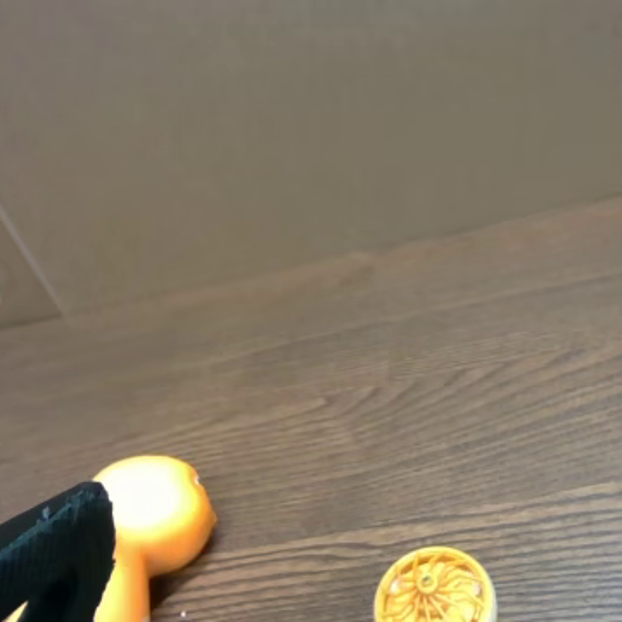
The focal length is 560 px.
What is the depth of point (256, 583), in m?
0.29
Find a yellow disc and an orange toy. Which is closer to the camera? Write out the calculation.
Yellow disc: pixel (436, 584), depth ≈ 23.7 cm
Orange toy: pixel (165, 517), depth ≈ 27.9 cm
Comparison: 23.7 < 27.9
Answer: yellow disc
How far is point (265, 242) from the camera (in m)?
0.61
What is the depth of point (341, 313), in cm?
50.6
